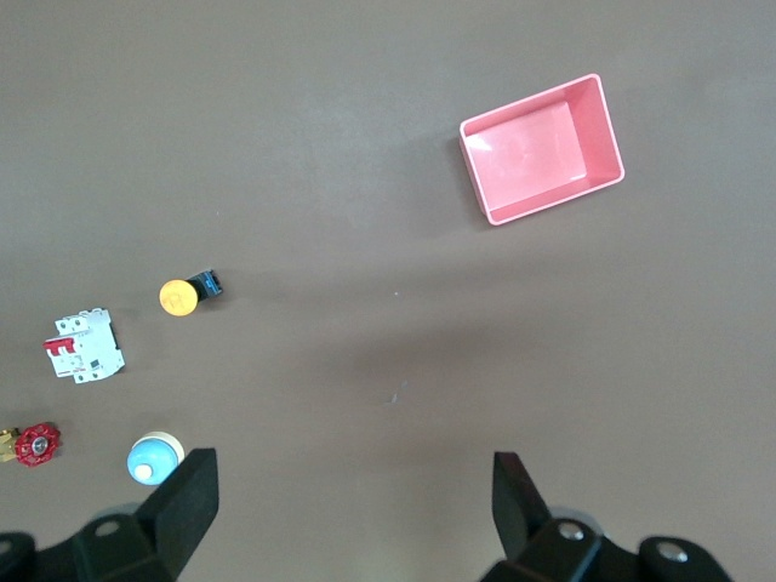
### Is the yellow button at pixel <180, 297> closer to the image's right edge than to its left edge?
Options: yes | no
no

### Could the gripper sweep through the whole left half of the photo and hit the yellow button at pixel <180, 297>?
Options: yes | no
yes

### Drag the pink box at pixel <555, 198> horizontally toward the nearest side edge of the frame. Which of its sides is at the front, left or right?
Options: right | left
right

